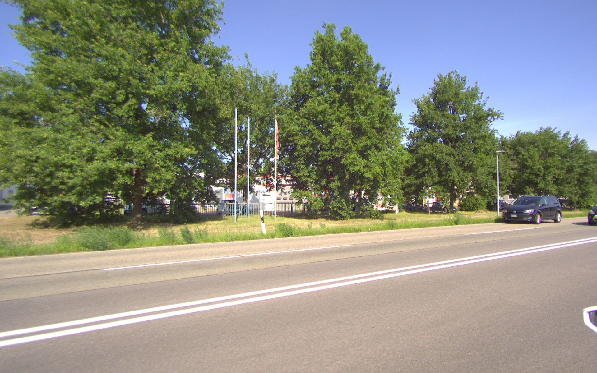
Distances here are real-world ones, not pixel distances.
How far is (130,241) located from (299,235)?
560 centimetres

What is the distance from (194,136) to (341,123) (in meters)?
9.75

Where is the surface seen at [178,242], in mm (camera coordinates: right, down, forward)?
(-3959, 1679, 9906)

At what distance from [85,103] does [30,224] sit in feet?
27.8

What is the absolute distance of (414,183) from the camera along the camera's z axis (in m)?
30.9

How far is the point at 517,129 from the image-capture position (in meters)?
44.3

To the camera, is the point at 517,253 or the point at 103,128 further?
the point at 103,128

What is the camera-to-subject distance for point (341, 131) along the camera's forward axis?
2029 cm

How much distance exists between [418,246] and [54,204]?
17.5 m

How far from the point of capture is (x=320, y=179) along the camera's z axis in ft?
73.0

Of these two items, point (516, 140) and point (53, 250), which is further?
point (516, 140)

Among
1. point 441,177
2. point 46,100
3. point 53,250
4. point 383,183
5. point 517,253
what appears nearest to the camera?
point 517,253

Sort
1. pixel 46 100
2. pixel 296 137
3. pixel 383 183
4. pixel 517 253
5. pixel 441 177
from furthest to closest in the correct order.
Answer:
pixel 441 177 > pixel 383 183 > pixel 296 137 > pixel 46 100 > pixel 517 253

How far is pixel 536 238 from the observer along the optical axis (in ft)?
32.2

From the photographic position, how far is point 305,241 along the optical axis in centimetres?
1006

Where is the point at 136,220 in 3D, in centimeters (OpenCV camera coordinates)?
(-919, 169, 1711)

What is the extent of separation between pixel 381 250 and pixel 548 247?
14.7ft

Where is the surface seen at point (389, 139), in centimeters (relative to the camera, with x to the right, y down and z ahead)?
(846, -453, 2914)

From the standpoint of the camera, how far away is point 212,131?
1938cm

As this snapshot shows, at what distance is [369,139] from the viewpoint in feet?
68.2

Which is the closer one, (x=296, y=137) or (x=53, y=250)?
(x=53, y=250)

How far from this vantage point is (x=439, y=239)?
9925 millimetres

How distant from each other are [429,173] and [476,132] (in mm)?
5428
